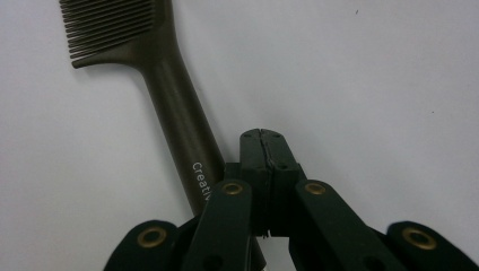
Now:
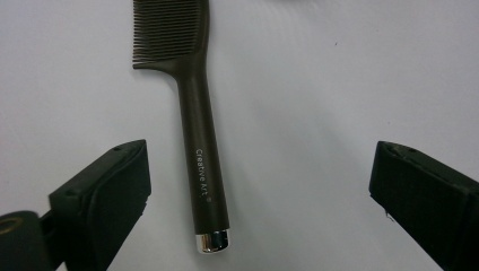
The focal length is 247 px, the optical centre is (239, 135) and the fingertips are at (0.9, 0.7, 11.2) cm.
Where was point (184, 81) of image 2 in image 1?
[152, 69]
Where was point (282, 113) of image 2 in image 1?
[294, 107]
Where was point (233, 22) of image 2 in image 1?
out of view
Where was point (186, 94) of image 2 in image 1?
[159, 86]
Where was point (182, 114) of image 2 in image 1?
[159, 117]
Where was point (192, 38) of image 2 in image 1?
[149, 9]
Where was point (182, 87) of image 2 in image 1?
[150, 79]
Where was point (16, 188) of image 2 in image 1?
out of view
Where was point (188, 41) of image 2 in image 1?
[143, 13]
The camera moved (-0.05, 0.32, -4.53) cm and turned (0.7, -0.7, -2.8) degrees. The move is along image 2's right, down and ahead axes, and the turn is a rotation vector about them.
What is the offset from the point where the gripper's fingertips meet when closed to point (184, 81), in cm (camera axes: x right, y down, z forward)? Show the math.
Same point in image 1: (152, 69)
Lens distortion: small
With the camera's turn undone = (152, 69) rotated by (-0.7, 0.7, 2.8) degrees = (159, 68)
Disparity in x = 159 - 184 = -25 px
Pixels from centre = 159 - 239 = -80 px
Depth = (focal length × move right - pixels from centre × move ahead) / disparity = (247 × (-0.05) - (-80) × (-4.53)) / (-25) = (-12.35 - 362.4) / (-25) = -374.75 / (-25) = 15.0 cm
Right of the camera = (x - centre x) × depth / focal length = (184 - 239) × 15.0 / 247 = -3.3 cm
Down from the camera = (y - centre y) × depth / focal length = (81 - 135) × 15.0 / 247 = -3.3 cm
Offset = (right, down, depth) - fingertips = (-3.3, -3.3, 15.0) - (0.9, 0.7, 11.2) = (-4.2, -4.0, 3.8) cm
If I closed now, would that point be between the fingertips? no
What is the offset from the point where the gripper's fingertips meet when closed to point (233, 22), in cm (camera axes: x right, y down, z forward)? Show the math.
Same point in image 1: out of view, so can't triangulate
Depth ≈ 18.0 cm
Right of the camera = (x - centre x) × depth / focal length = (233 - 239) × 18.0 / 247 = -0.4 cm
Down from the camera = (y - centre y) × depth / focal length = (22 - 135) × 18.0 / 247 = -8.2 cm
Offset = (right, down, depth) - fingertips = (-0.4, -8.2, 18.0) - (0.9, 0.7, 11.2) = (-1.3, -8.9, 6.8) cm
If I closed now, would that point be between the fingertips? no
